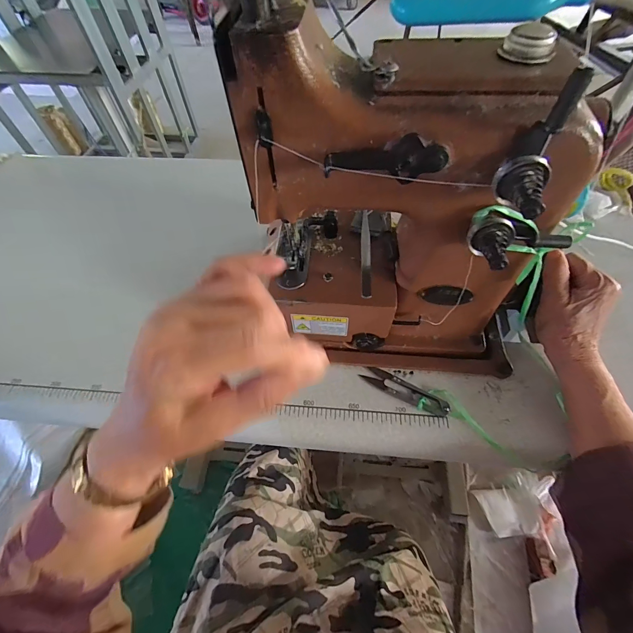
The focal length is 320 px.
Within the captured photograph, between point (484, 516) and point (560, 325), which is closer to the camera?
point (560, 325)

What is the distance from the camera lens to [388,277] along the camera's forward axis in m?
0.342

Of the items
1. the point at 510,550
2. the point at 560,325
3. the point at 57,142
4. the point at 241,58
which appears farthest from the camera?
the point at 57,142

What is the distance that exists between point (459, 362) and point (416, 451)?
0.396 feet

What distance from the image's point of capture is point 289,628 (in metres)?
0.428

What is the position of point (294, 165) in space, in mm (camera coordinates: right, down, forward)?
(-16, -111, 238)

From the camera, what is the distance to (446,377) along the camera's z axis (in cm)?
37.9

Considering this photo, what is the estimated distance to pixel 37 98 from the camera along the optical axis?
1775 millimetres

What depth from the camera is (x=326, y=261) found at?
1.169ft

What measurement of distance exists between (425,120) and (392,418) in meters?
0.281

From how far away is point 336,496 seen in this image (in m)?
0.921

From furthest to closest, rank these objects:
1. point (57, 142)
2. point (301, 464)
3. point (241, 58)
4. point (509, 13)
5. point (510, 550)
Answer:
point (57, 142) → point (510, 550) → point (301, 464) → point (241, 58) → point (509, 13)

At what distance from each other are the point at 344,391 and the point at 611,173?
0.596 meters

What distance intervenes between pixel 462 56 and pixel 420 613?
0.649 m

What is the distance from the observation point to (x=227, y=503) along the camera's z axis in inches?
20.94

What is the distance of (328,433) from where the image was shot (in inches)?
13.96

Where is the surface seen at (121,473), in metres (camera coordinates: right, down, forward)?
(-0.108, 0.087, 0.180)

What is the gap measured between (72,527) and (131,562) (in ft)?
0.247

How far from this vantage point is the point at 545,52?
19.9 centimetres

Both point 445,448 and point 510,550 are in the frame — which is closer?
point 445,448

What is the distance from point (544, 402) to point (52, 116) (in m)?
2.616

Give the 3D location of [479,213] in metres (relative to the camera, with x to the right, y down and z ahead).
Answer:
(0.123, -0.077, 0.244)

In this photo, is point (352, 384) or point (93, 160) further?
point (93, 160)
